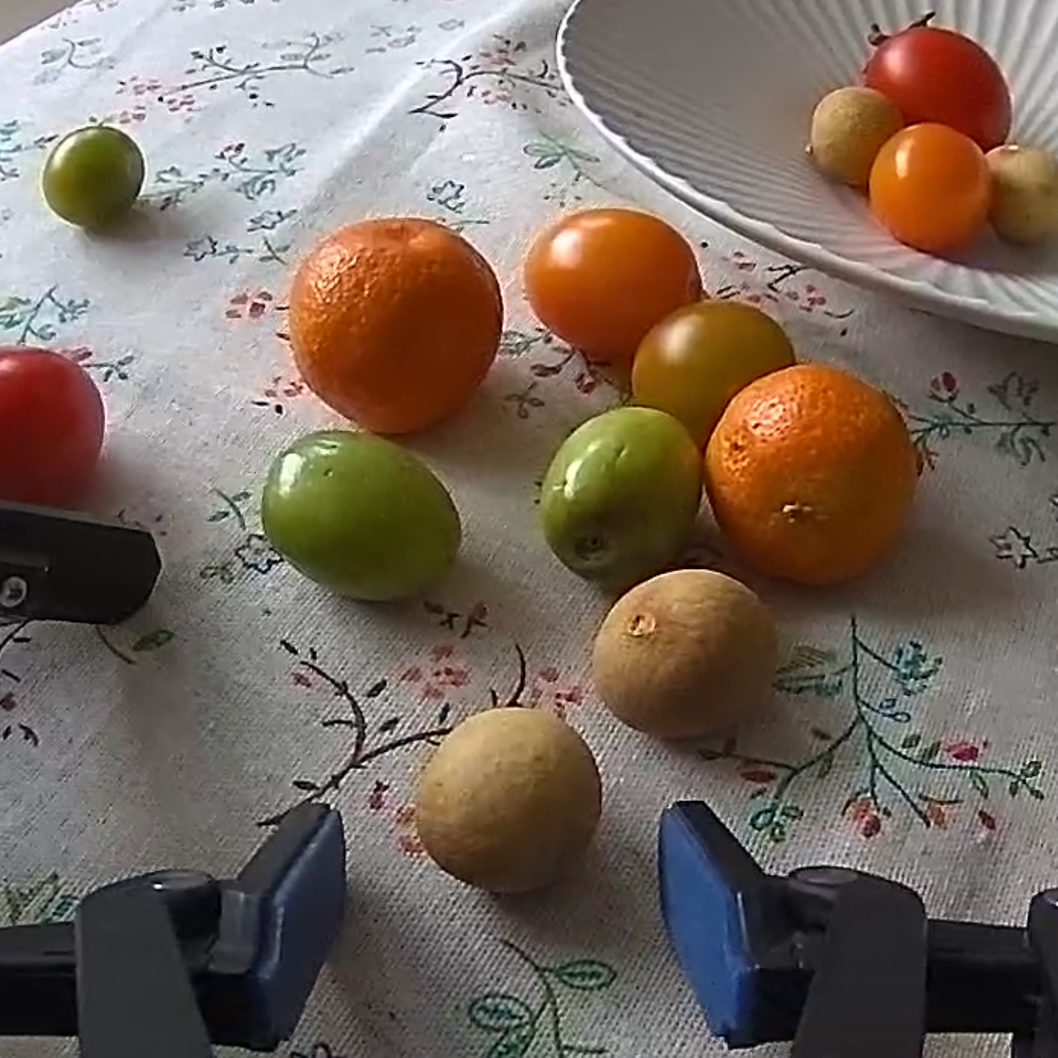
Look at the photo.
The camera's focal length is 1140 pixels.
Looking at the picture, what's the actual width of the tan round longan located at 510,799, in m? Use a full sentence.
For the tan round longan located at 510,799, the width is 0.027m.
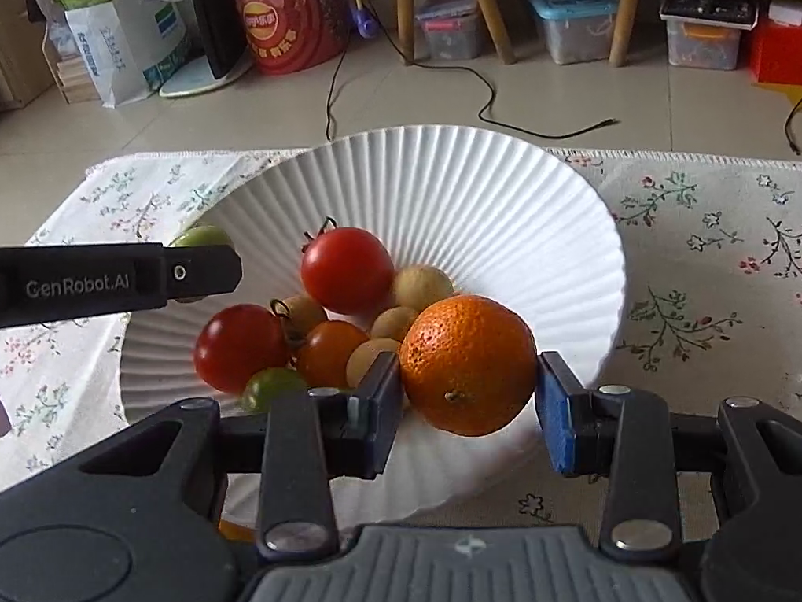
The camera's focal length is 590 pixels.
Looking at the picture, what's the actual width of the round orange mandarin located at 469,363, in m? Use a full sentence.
For the round orange mandarin located at 469,363, the width is 0.033m.
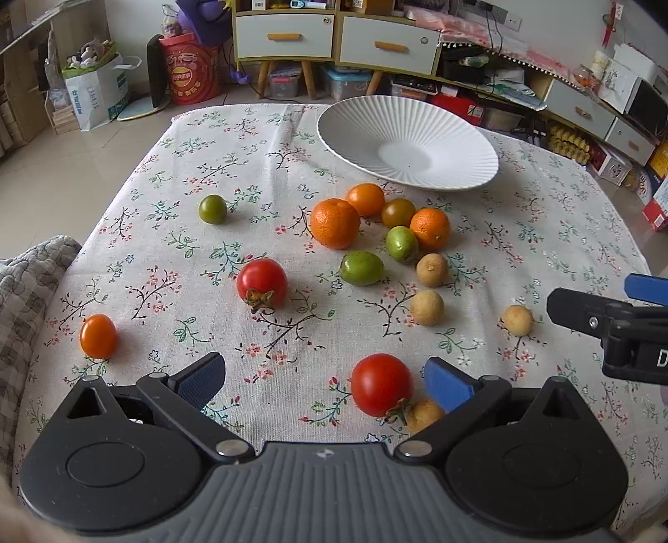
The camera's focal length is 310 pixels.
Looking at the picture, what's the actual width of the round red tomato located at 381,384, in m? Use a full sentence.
For the round red tomato located at 381,384, the width is 0.038m.
